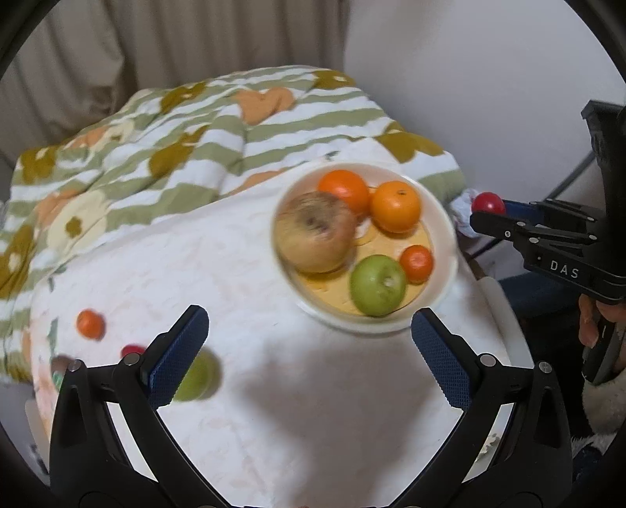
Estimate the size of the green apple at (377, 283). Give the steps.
True span ≈ 5.2 cm
Edges: (372, 316), (382, 254)
Span in pixels = √((382 - 372)² + (316 - 254)²) = 63 px
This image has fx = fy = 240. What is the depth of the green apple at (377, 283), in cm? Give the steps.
Depth = focal length · true span / span in pixels = 240 · 5.2 / 63 = 19.8 cm
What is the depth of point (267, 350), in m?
0.20
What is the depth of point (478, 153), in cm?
58.7
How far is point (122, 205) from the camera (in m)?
0.50
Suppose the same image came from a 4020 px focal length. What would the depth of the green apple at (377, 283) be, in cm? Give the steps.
Depth = focal length · true span / span in pixels = 4020 · 5.2 / 63 = 331.8 cm
